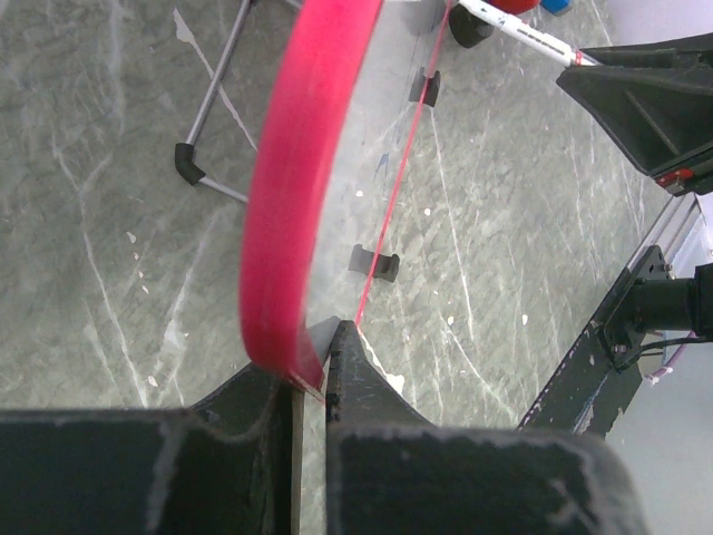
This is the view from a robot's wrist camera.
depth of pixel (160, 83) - 28.2 cm.
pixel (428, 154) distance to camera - 41.9 cm.
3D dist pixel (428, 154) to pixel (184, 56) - 21.3 cm.
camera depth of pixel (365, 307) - 36.2 cm.
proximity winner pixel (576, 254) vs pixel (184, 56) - Pixel (184, 56).
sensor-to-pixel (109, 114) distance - 26.4 cm.
